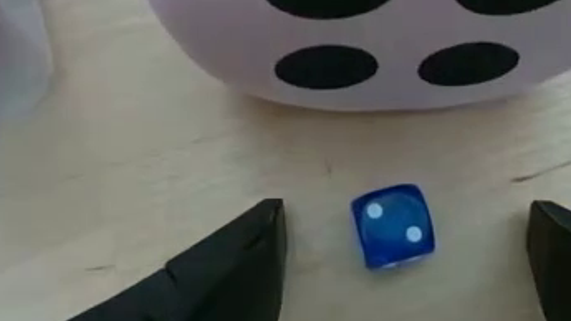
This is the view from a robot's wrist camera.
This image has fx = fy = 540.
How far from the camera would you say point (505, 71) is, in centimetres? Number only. 9.2
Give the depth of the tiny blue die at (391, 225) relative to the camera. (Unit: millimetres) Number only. 108
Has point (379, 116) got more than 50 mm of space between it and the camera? yes
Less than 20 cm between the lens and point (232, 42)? yes
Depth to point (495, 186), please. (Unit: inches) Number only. 4.3
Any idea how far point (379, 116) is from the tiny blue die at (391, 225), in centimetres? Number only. 2.5
